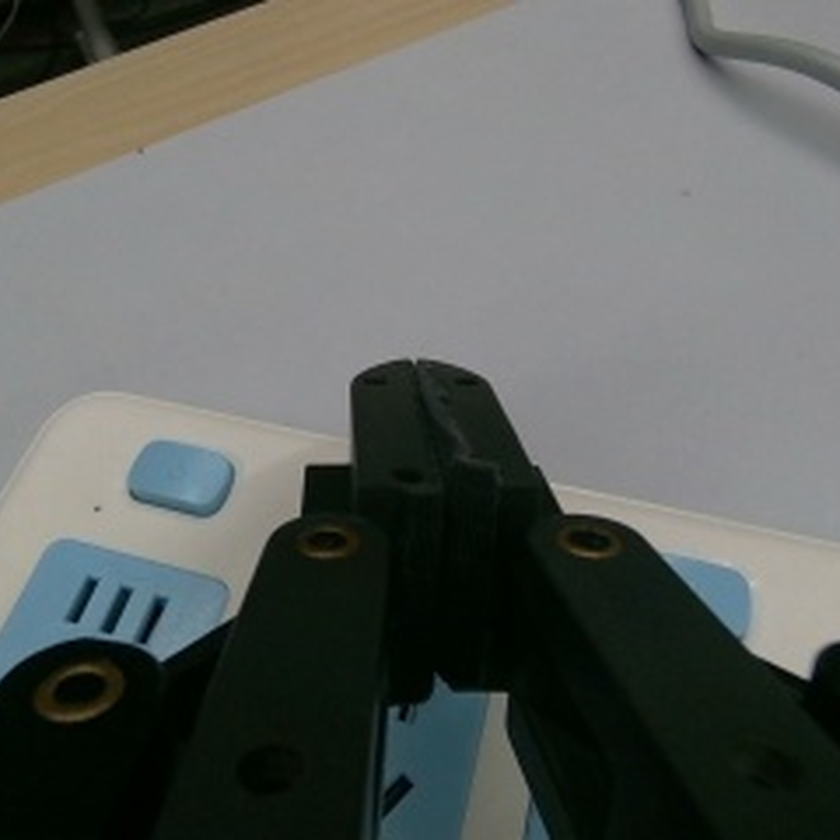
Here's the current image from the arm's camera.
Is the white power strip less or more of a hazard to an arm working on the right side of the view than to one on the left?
More
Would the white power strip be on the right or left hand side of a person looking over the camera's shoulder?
Right
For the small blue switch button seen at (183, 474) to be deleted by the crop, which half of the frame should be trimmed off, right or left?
Left
